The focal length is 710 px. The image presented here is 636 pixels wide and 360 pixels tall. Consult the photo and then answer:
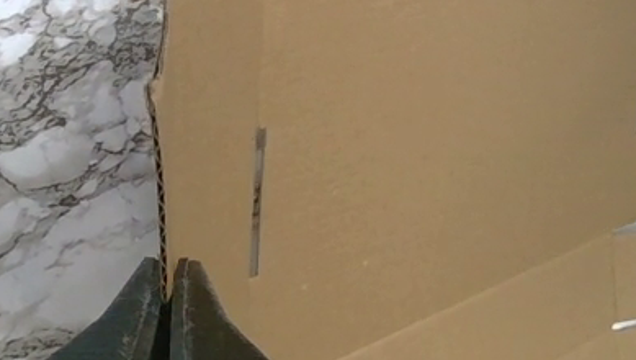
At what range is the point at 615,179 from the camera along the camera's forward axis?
1.315 ft

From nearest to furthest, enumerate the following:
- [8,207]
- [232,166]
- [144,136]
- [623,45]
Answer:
1. [232,166]
2. [8,207]
3. [144,136]
4. [623,45]

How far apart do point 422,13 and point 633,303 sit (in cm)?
27.5

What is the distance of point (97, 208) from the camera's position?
0.29 metres

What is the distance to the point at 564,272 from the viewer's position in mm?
400

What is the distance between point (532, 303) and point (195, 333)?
31.7 cm

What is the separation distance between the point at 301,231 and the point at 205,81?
7.7cm

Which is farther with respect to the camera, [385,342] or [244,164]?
[385,342]

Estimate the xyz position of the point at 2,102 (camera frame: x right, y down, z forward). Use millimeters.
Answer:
(-127, -31, 269)

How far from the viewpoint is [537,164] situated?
0.34 m

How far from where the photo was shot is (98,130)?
290 mm

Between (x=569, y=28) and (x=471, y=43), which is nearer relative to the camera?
(x=471, y=43)

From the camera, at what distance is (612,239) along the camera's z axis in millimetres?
427

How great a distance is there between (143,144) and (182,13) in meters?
0.13

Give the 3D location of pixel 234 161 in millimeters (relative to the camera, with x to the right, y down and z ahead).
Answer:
(-25, -6, 210)

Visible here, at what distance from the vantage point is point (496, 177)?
326mm

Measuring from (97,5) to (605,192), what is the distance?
27.8cm

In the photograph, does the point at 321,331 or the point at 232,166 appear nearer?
the point at 232,166

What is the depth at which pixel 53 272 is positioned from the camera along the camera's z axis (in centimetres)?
27.6

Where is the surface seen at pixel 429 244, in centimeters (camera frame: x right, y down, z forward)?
(4.5, 2.7, 31.0)

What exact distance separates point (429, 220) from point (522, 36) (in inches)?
3.28

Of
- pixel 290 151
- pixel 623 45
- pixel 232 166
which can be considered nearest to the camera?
pixel 232 166

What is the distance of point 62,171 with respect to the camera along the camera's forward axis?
11.05 inches
